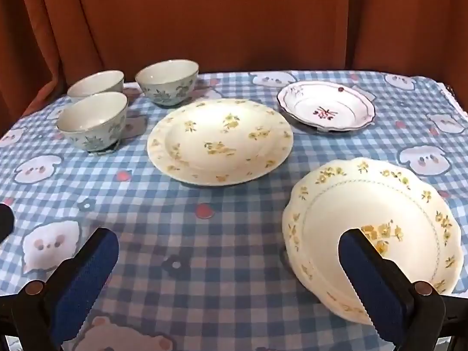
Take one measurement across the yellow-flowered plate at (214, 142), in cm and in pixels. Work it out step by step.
True size ≈ 20.3 cm
Opposite edges: (147, 148), (292, 136)
Size in the image = √((292 − 147)² + (148 − 136)²) = 145 px
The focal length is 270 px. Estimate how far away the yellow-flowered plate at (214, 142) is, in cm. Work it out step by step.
Distance = focal length × true size ÷ size in the image = 270 × 20.3 ÷ 145 = 37.8 cm
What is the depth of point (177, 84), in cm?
45.6
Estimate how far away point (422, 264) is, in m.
0.214
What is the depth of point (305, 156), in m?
0.378
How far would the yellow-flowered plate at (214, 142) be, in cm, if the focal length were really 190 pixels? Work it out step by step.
Distance = focal length × true size ÷ size in the image = 190 × 20.3 ÷ 145 = 26.6 cm
